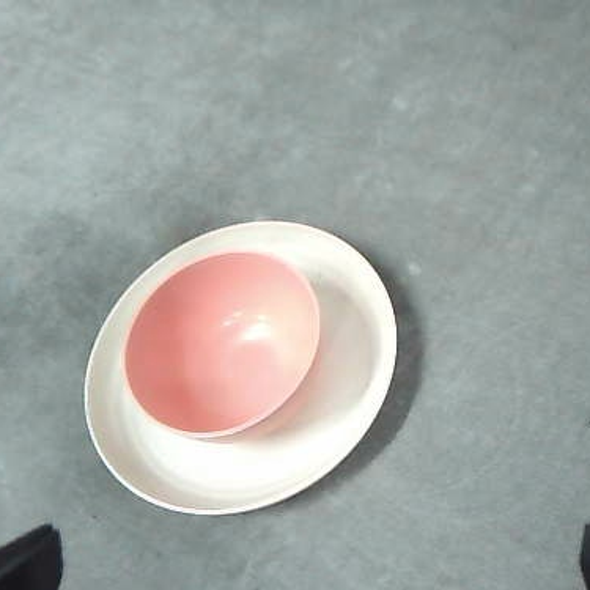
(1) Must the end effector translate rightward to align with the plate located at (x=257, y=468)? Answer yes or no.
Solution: no
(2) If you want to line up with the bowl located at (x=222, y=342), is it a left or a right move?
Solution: Left, as far as I can tell.
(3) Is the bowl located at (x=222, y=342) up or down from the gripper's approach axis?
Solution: For pointing at the bowl located at (x=222, y=342), the required vertical shift in the gripper frame is down.
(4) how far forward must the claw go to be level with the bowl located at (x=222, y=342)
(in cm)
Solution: The bowl located at (x=222, y=342) is 33.2cm ahead.
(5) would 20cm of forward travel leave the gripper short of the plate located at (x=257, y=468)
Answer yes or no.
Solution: yes
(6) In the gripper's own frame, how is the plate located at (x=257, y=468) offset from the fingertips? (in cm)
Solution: You'd move 3.8cm to the left, 13.1cm down and 26.6cm forward.
